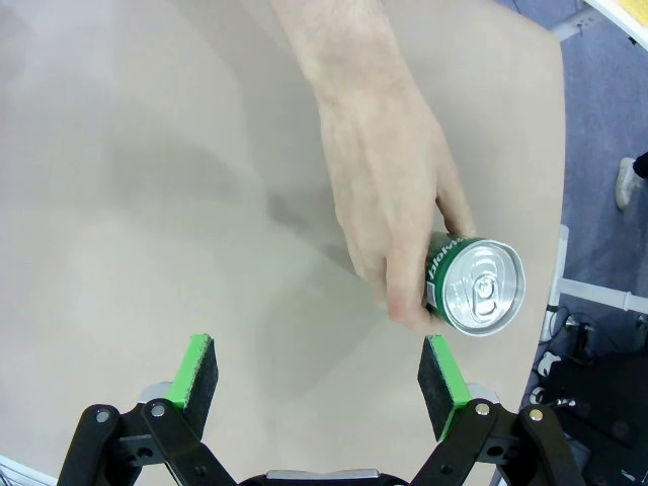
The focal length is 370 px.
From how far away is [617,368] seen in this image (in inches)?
45.22

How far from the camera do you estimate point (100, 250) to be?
269 mm

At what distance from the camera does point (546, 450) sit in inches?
2.81

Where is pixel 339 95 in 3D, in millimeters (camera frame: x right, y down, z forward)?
(8, -79, 178)

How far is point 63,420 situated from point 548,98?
60.8cm

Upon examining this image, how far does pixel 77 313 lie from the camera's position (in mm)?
268

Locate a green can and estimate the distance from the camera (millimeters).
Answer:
(474,285), 179 millimeters

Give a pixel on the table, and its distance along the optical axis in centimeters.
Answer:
[152,151], 27.1 centimeters

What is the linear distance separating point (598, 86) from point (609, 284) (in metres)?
0.977

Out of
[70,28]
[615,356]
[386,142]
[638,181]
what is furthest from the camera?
[638,181]

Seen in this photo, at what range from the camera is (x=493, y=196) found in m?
0.324

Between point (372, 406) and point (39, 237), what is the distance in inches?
13.38

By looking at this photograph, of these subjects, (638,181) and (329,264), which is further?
(638,181)

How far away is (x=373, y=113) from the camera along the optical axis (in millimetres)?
176

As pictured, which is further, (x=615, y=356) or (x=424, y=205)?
(x=615, y=356)

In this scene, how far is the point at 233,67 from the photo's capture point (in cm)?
27.6

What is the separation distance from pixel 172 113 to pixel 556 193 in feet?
1.253

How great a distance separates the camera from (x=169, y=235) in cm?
27.8

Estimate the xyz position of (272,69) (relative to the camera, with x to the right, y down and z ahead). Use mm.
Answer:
(-44, -151, 282)
